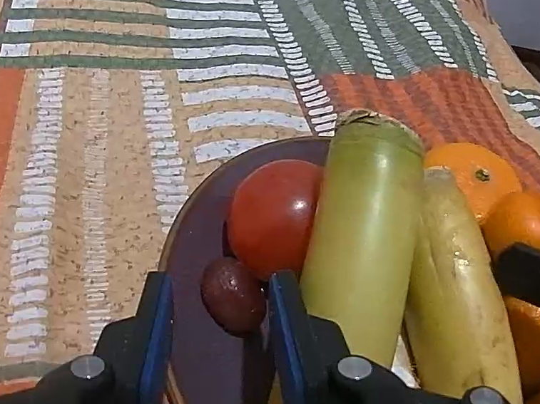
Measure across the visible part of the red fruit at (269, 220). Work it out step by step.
Actual size ≈ 4.3 cm
Edges: (258, 277), (282, 160)
Size in pixels = √((282 - 258)² + (277 - 160)²) = 119 px
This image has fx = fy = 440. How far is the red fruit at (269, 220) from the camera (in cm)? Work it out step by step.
Depth = focal length · actual size / size in pixels = 440 · 4.3 / 119 = 15.9 cm
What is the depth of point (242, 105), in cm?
26.4
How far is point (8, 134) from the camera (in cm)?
20.9
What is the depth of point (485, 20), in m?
0.42
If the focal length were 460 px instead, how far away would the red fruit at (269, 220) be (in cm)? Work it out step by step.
Depth = focal length · actual size / size in pixels = 460 · 4.3 / 119 = 16.6 cm
